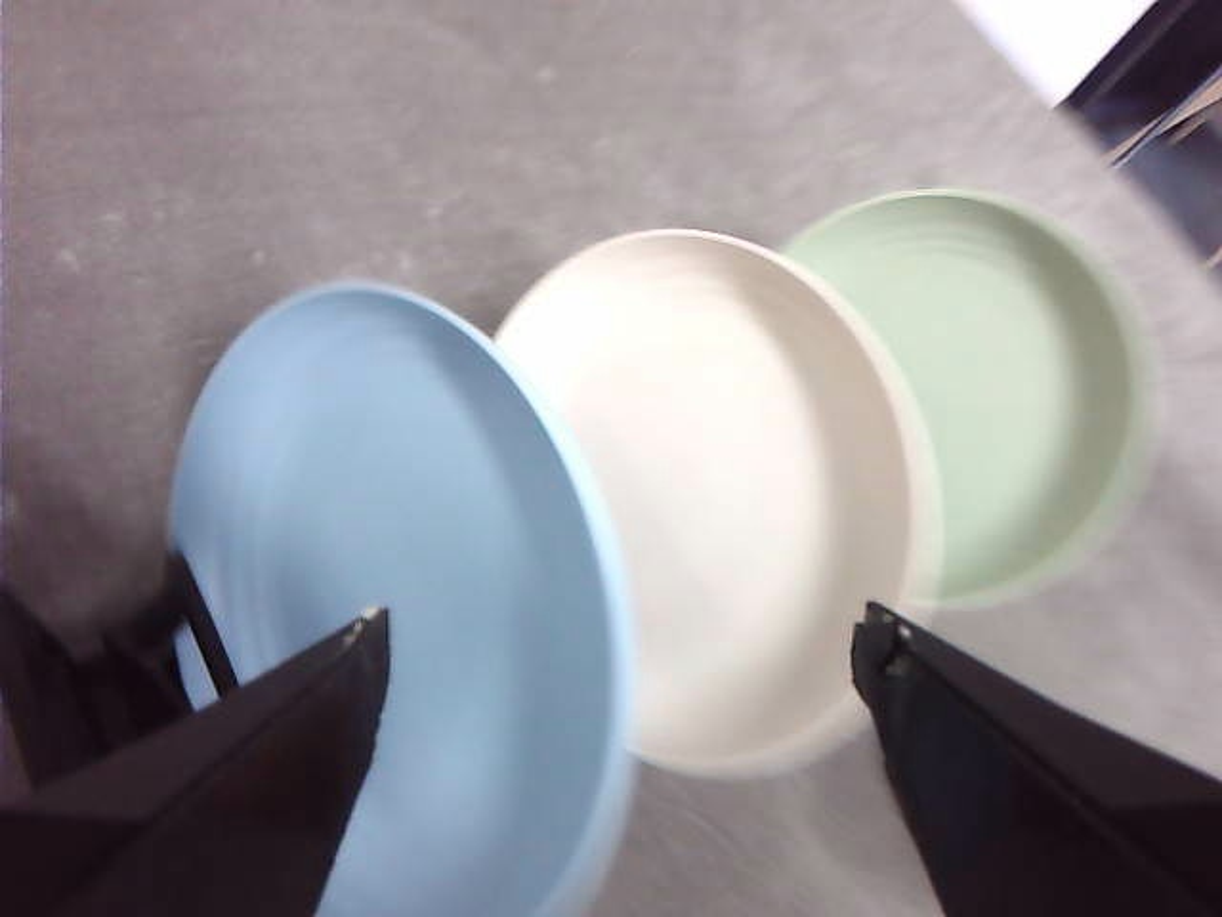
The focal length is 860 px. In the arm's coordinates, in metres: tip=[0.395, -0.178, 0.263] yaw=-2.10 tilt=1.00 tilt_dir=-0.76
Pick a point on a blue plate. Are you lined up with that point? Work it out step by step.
Blue plate: at (392, 595)
Going straight down, the gripper lands at: (443, 841)
Error right in the image ~ -0.027 m
Error up in the image ~ 0.070 m
Image right, in the arm's axes = (cos(yaw), sin(yaw)) = (cos(-2.10), sin(-2.10)) = (-0.505, -0.863)
Image up, in the arm's axes = (-sin(yaw), cos(yaw)) = (0.863, -0.505)
Move = error right * image right + error up * image up = -0.027 * (-0.505, -0.863) + 0.070 * (0.863, -0.505) = (0.074, -0.012) m
Goal = tip + move = (0.395, -0.178) + (0.074, -0.012) = (0.469, -0.190) m
Distance to move = sqrt(0.074**2 + (-0.012)**2) = 0.075 m
Lined up (within 0.02 m)? 0.075 >= 0.02, so no
